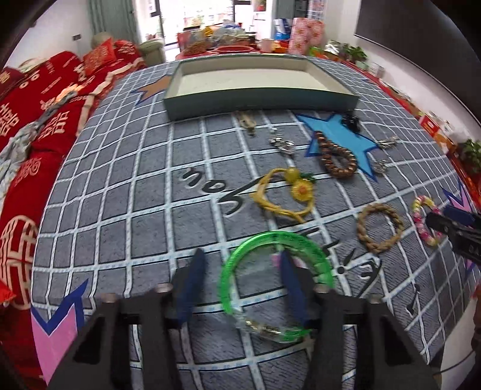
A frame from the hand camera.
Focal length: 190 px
### Depth comparison between the flower at (303, 188) and the shallow teal cardboard tray at (214, 84): which is farther?
the shallow teal cardboard tray

### What is the distance between the camera and the grid-patterned grey cloth at (126, 217)?
about 142 millimeters

### Measure the width of the flower at (303, 188) from the image.
about 19 millimeters

### Q: distance between the flower at (303, 188) and the grid-patterned grey cloth at (126, 217)?
about 156 millimeters

